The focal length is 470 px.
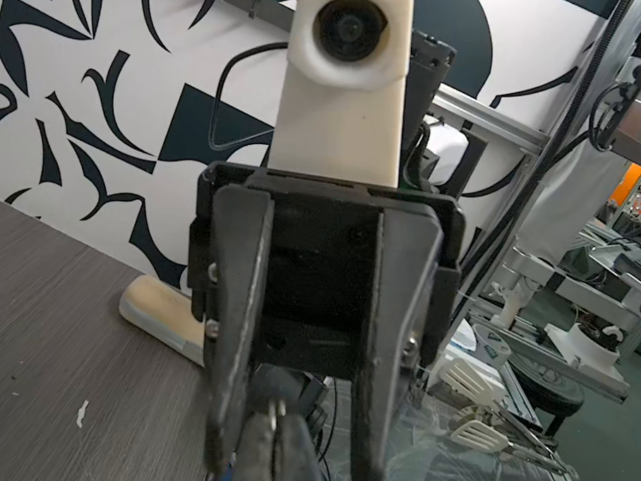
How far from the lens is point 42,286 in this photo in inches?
24.93

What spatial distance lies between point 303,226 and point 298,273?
1.8cm

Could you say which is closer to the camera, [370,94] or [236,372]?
[236,372]

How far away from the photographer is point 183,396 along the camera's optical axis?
610mm

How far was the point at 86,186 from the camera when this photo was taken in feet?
2.617

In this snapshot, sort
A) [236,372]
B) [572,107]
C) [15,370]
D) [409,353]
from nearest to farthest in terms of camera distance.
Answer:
[236,372]
[409,353]
[15,370]
[572,107]

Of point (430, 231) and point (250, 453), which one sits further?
point (430, 231)

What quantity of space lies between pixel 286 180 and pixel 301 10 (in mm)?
62

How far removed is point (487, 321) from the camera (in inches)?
49.68

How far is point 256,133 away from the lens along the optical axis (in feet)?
2.467

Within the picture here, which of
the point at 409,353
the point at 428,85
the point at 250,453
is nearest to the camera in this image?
the point at 250,453

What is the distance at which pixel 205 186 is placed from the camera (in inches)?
6.58

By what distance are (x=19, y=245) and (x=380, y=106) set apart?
0.704m

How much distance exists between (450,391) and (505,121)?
0.441 meters

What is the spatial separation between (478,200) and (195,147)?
468mm

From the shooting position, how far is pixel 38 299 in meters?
0.612

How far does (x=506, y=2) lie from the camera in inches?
26.85

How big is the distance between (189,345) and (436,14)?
1.865 ft

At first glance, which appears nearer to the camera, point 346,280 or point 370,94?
point 370,94

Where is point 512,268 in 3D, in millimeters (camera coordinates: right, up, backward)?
(301, -35, -806)

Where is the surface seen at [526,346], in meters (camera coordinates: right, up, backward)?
(0.489, -0.229, -1.249)

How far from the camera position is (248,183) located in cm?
16.5

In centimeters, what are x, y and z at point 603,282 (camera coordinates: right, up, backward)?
(44.6, -5.5, -82.5)
